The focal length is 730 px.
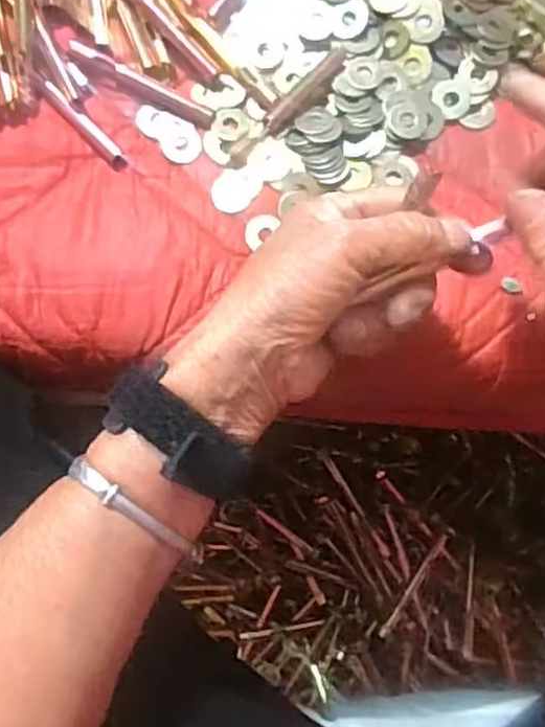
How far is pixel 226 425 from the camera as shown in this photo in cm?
29.8

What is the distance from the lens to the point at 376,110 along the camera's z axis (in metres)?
0.41

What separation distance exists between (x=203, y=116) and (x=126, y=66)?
0.05 m

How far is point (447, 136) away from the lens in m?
0.42

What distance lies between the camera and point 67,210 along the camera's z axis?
382 millimetres

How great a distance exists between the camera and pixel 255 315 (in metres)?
0.29

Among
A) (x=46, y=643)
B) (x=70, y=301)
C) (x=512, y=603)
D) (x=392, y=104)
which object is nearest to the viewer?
(x=46, y=643)

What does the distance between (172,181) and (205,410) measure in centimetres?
15.9

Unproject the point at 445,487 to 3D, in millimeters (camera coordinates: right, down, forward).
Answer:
(154, 111, 663)

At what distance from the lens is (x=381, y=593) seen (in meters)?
0.62

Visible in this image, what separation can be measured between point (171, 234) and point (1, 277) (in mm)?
91

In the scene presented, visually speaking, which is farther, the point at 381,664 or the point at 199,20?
the point at 381,664

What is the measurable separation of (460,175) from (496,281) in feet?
0.22

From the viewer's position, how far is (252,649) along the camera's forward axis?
0.65 metres

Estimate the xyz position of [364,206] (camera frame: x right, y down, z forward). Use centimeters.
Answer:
(4.1, -7.0, 32.3)

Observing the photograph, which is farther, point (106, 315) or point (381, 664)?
point (381, 664)

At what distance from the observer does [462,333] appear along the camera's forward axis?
385 mm

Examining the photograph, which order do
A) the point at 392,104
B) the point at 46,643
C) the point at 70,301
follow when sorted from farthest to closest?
the point at 392,104, the point at 70,301, the point at 46,643

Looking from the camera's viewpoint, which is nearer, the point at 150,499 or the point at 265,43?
the point at 150,499

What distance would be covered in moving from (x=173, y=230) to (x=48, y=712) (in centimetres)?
23.3

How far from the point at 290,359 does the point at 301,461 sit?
389 millimetres

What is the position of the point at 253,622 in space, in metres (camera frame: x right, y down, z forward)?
(-0.017, 0.230, 0.653)

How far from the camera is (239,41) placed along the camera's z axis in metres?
0.41
